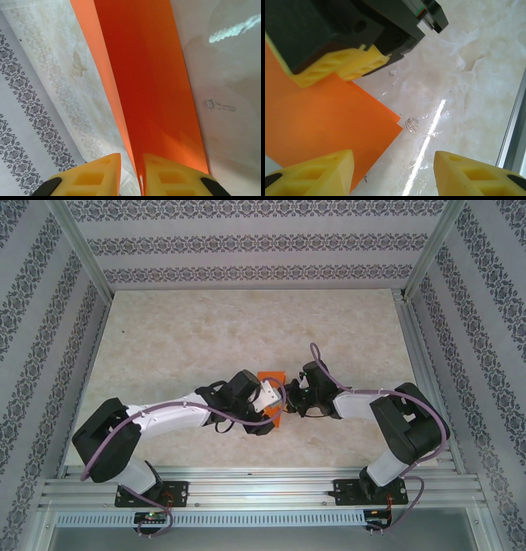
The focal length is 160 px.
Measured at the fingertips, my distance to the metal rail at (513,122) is seventeen centimetres.
